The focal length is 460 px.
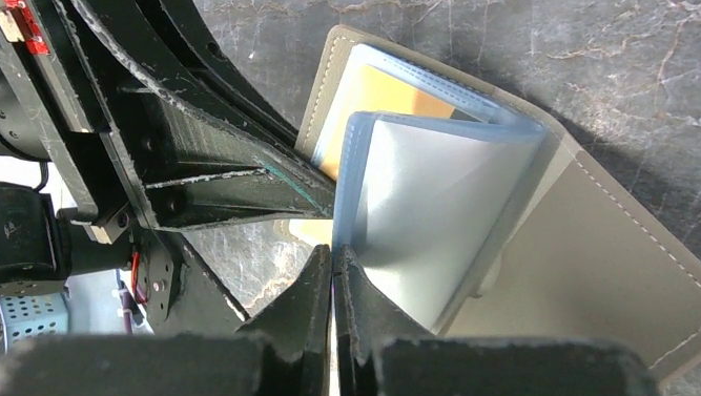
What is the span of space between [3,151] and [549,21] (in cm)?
21.9

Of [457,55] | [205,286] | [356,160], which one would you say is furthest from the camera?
[205,286]

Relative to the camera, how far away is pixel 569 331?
0.151 metres

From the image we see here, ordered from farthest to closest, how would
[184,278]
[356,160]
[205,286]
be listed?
[184,278]
[205,286]
[356,160]

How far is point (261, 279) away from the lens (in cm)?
29.0

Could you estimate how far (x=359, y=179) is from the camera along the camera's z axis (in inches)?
5.18

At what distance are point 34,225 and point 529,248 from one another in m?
0.369

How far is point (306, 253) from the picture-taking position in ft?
0.836

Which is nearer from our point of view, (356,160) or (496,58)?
(356,160)

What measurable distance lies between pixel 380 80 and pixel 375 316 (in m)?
0.088

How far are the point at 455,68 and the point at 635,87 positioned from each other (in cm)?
6.3

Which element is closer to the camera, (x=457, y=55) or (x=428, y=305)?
(x=428, y=305)

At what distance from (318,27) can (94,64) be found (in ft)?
0.381

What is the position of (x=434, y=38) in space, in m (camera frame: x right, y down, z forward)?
(0.034, -0.064, 0.183)

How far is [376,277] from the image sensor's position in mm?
143

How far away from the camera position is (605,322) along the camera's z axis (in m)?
0.143

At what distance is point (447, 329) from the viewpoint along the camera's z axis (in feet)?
0.536

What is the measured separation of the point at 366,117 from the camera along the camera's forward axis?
12.7cm

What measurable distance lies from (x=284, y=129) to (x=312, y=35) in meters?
0.079

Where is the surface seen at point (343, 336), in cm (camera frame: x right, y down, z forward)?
(-0.1, 2.4, 7.8)

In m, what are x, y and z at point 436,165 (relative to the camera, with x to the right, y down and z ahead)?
(0.024, -0.009, 0.128)

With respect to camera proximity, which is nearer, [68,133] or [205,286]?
[68,133]

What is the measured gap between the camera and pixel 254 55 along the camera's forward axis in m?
0.276
